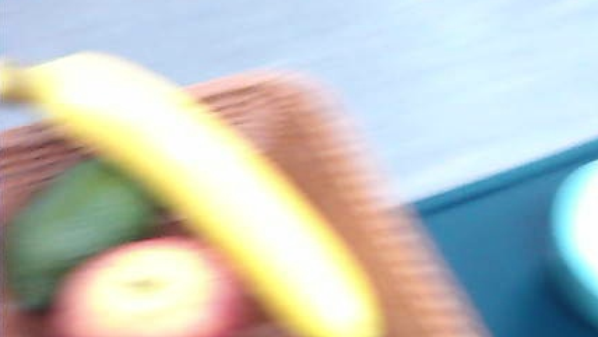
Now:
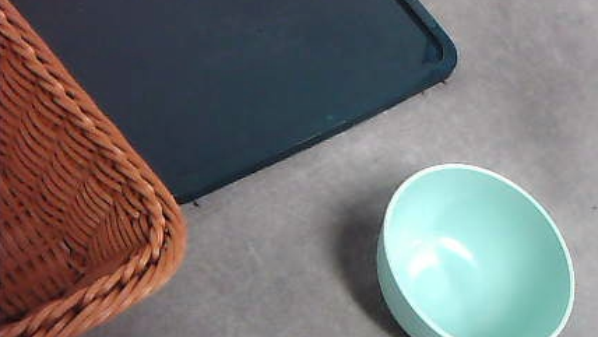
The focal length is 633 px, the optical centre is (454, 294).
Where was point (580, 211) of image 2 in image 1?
out of view
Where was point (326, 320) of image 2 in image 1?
out of view
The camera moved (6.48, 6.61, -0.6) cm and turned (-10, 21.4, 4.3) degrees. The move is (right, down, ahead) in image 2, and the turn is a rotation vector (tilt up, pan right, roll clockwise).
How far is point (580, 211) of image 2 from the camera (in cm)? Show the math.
In image 1: out of view, so can't triangulate
Estimated depth ~ 48.9 cm
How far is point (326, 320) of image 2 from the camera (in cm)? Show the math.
In image 1: out of view, so can't triangulate
Estimated depth ~ 35.5 cm
